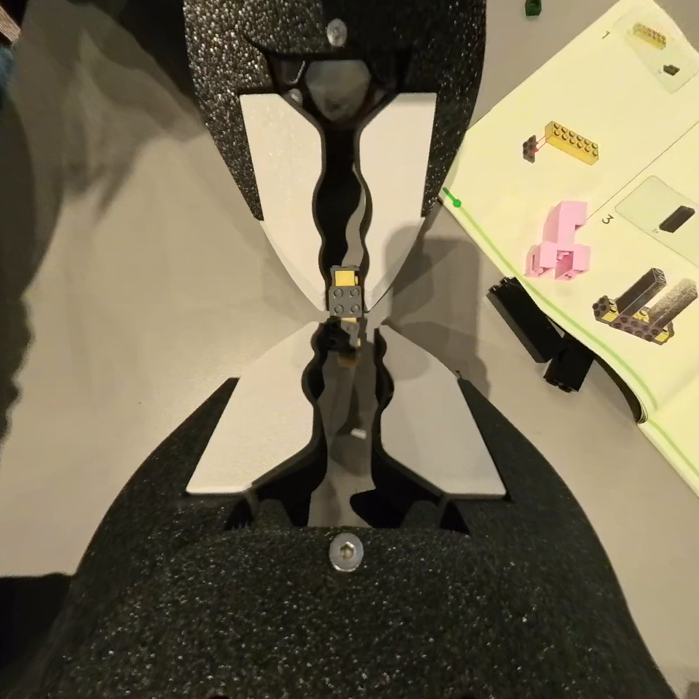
camera depth of the point at (213, 676)	38 millimeters.
point-to-point distance the point at (213, 676)–the point at (621, 415)	216 millimeters.
the point at (166, 601) depth (from camera)	44 millimeters.
the point at (492, 251) range from camera	169 millimeters.
